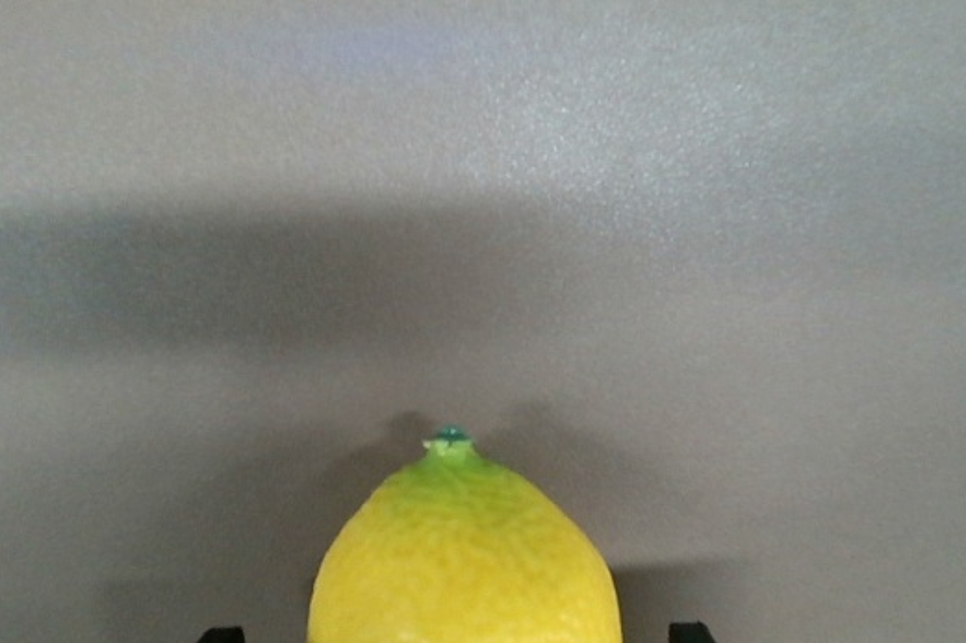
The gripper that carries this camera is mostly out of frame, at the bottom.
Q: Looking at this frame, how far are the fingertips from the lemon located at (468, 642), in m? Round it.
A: 0.06 meters
